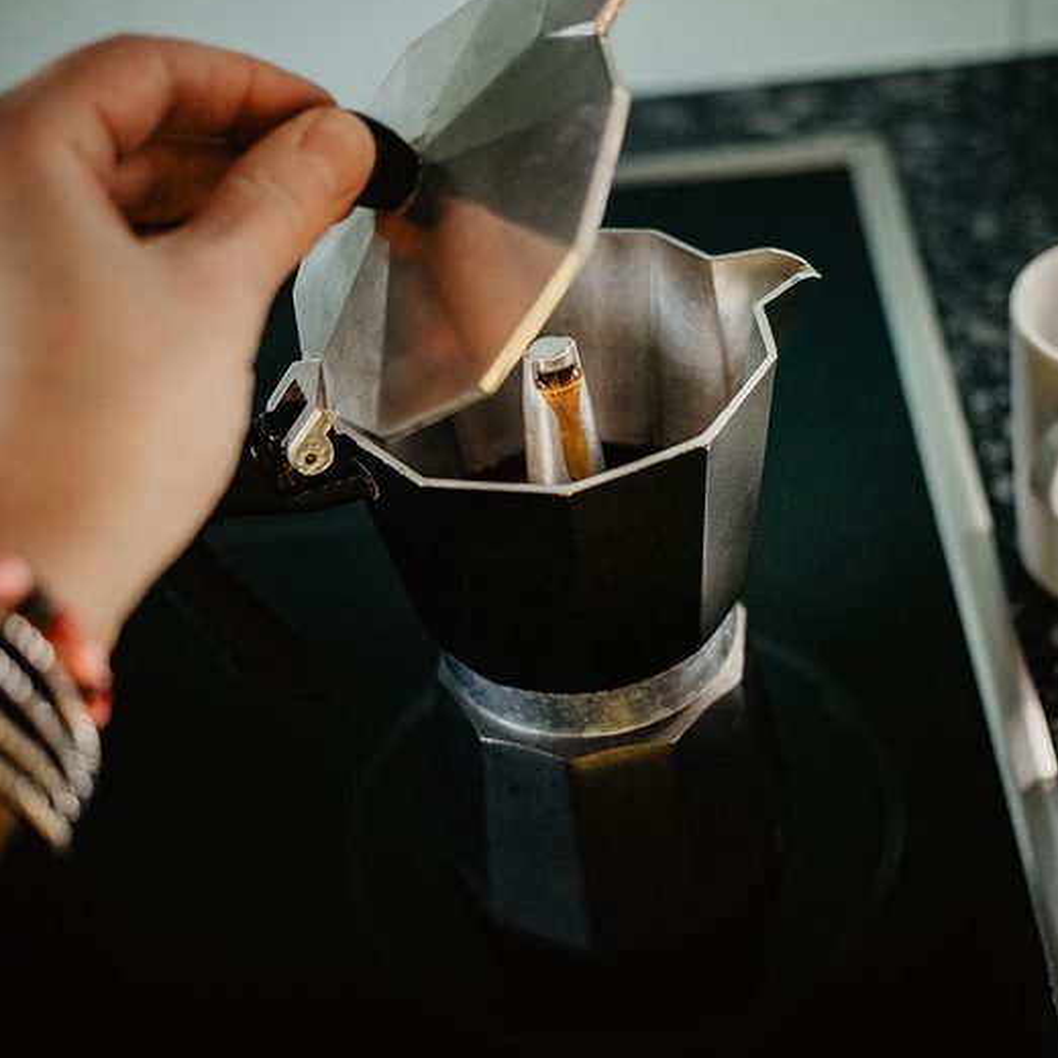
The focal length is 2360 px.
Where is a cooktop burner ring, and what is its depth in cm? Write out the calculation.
Pixel: (653, 979)
Edges: (367, 938), (902, 844)
Size in the image = √((902 − 367)² + (938 − 844)²) = 543 px
Real size ≈ 16.5 cm
Distance = focal length × real size ÷ size in the image = 2360 × 16.5 ÷ 543 = 71.7 cm
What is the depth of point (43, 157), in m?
0.543
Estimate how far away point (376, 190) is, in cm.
58.8
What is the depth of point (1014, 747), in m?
0.705
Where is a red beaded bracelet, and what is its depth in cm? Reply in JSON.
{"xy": [3, 596], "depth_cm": 50.5}
